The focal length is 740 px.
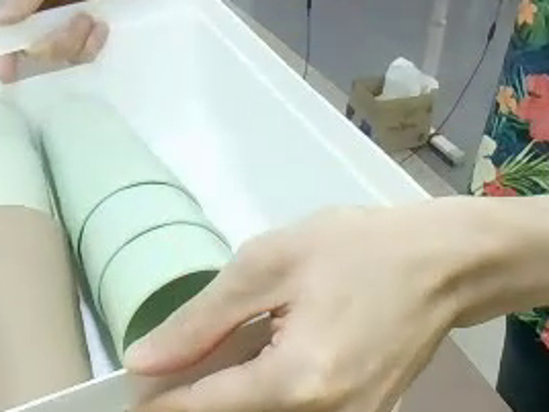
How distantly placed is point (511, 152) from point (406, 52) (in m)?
2.822

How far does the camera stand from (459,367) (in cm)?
66.8

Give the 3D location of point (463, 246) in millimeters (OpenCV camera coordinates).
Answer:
(72, 14, 274)

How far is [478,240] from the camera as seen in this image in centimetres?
27.6

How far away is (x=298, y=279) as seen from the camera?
268mm

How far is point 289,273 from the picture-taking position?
269 mm

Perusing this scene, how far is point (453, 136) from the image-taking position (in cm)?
280.2

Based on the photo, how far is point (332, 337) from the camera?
0.846 ft

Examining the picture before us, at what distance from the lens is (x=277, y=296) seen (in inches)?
10.59

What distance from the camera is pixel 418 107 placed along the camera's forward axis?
2523mm

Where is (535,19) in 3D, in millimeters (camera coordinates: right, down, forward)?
(227, -169, 609)

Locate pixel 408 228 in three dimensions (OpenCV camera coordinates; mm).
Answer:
(51, 8, 276)

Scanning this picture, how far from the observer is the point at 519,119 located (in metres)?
0.650
